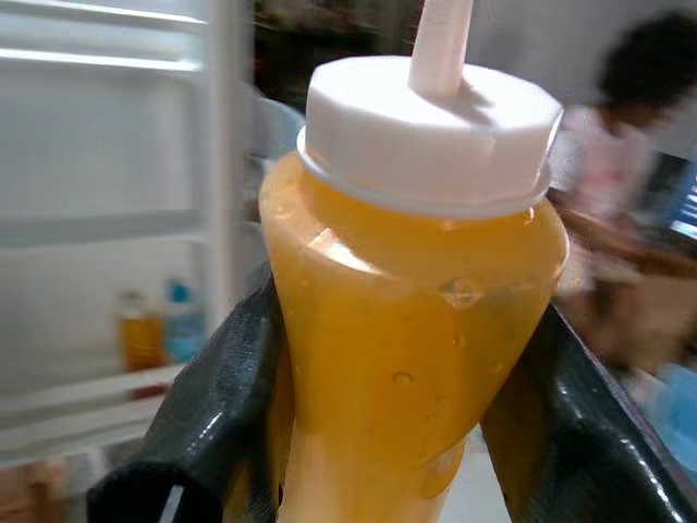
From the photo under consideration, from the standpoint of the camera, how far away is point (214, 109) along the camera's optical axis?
501 millimetres

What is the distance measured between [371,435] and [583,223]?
114.0cm

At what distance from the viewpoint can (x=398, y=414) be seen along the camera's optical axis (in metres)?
0.067

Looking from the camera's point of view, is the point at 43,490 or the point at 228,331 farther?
the point at 43,490

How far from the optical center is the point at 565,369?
62 millimetres

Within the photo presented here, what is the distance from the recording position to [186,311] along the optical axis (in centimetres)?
65.0

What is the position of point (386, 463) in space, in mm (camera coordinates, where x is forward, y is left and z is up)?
(76, -6, -36)

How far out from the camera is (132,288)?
0.640 m

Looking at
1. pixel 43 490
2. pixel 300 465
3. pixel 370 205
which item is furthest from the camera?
pixel 43 490

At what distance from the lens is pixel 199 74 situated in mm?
474

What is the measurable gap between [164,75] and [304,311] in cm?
49.0

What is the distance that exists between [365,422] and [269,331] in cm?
2.1

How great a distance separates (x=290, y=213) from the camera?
2.48 inches

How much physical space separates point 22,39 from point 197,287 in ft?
1.107

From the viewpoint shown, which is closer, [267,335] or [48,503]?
[267,335]

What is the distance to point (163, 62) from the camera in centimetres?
45.5

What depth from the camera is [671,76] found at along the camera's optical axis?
95.7cm

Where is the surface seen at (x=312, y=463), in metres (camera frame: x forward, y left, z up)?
(0.081, 0.007, -0.038)

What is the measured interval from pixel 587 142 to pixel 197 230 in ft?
3.045

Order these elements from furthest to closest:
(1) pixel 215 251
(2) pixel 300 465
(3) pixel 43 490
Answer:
(3) pixel 43 490 → (1) pixel 215 251 → (2) pixel 300 465

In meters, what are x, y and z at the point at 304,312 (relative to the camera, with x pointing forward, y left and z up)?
(0.062, 0.006, -0.008)

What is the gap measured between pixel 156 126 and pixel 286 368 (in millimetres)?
546

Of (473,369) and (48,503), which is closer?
(473,369)
